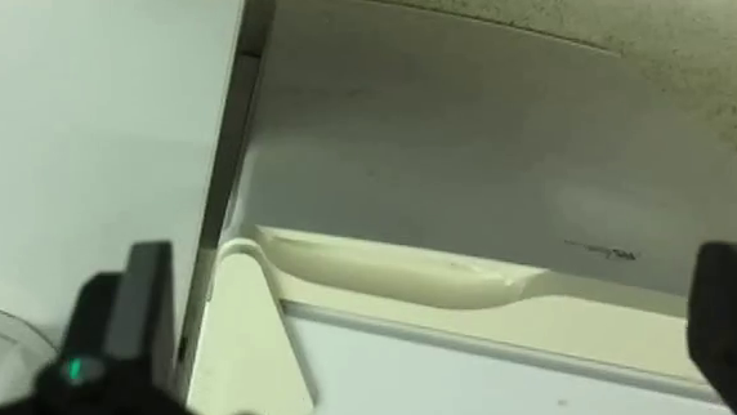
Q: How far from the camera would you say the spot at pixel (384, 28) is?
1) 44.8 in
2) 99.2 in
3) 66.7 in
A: 1) 44.8 in
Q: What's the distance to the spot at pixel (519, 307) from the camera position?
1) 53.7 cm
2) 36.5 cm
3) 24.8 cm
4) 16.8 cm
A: 1) 53.7 cm
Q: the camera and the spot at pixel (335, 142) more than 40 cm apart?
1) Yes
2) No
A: 1) Yes
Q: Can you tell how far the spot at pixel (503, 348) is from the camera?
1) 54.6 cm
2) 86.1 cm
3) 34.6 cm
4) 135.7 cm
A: 1) 54.6 cm
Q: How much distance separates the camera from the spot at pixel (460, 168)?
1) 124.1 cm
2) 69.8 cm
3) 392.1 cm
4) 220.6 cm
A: 2) 69.8 cm
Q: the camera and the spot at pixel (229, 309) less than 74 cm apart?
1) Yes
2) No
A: 1) Yes
